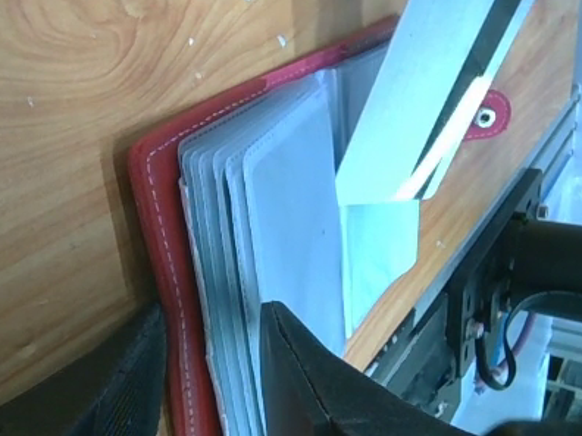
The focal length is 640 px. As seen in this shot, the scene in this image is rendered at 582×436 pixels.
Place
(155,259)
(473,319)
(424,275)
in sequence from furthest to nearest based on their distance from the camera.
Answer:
(473,319)
(424,275)
(155,259)

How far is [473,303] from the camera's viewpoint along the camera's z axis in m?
0.393

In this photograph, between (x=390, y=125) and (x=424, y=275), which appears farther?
(x=424, y=275)

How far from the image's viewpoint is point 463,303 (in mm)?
373

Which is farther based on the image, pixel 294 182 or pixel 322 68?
pixel 322 68

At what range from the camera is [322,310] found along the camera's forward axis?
188 mm

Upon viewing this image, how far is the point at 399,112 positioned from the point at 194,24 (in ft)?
0.248

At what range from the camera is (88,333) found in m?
0.130

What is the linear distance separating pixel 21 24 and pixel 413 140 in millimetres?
132

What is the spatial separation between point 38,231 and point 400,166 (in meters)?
0.127

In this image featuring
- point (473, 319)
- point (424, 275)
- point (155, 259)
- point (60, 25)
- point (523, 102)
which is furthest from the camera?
point (523, 102)

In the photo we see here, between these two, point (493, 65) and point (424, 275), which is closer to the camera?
point (493, 65)

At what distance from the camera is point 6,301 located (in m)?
0.111

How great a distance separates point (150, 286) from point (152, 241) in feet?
0.048

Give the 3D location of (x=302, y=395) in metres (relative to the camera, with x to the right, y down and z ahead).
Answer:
(0.001, 0.025, 0.090)

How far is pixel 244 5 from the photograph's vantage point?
0.162 metres

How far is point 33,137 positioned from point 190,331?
2.39 inches

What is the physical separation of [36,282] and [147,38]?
0.185 ft

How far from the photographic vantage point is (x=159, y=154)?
0.132 metres

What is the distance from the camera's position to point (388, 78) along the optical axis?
0.619 ft

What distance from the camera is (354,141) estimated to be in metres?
0.195

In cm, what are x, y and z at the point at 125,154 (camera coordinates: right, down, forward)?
(-3.6, -1.4, 13.3)

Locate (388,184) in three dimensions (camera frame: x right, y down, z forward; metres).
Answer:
(0.031, -0.011, 0.211)
